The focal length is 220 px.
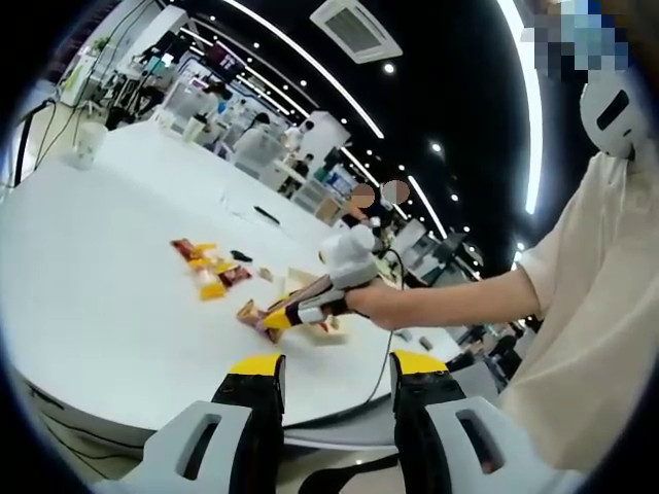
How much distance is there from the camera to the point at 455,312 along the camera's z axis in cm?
26.2

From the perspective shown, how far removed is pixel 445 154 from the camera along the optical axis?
10.926ft

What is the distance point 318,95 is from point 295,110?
1140 mm

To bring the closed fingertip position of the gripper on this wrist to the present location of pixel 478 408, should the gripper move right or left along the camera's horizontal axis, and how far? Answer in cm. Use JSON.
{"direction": "right", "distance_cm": 5.0}

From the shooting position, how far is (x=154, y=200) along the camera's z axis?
0.347 m

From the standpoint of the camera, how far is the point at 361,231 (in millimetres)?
281

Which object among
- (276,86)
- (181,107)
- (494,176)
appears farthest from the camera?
(276,86)

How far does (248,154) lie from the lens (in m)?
1.950

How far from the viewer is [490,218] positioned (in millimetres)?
3627

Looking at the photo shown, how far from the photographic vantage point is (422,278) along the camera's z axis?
2.156 m

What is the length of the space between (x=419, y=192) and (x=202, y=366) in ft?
17.819

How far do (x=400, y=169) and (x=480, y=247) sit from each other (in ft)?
9.185

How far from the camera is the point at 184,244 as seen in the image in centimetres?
32.6

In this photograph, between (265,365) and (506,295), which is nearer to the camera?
(265,365)

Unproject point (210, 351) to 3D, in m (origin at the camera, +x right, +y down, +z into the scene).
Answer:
(-0.158, 0.128, 0.229)

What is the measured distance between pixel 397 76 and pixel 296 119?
3.950 metres

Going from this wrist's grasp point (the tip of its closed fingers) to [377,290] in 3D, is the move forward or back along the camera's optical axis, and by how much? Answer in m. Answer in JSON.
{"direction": "forward", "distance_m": 0.167}

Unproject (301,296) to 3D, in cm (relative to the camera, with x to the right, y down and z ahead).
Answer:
(-4.8, 6.6, 31.5)

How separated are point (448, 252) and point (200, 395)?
2.371 meters

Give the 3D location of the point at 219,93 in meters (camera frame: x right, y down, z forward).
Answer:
(-1.140, -1.592, 1.538)

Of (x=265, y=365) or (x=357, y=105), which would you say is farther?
(x=357, y=105)

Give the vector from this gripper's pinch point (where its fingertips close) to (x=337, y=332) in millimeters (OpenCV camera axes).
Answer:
(11, 133, 349)

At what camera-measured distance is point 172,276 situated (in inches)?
10.53

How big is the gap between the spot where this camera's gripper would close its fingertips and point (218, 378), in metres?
0.189

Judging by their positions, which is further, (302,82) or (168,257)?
(302,82)

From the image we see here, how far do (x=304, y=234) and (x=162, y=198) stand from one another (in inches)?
25.80

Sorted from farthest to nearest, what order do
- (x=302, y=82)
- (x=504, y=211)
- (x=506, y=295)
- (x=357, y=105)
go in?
(x=302, y=82) → (x=357, y=105) → (x=504, y=211) → (x=506, y=295)
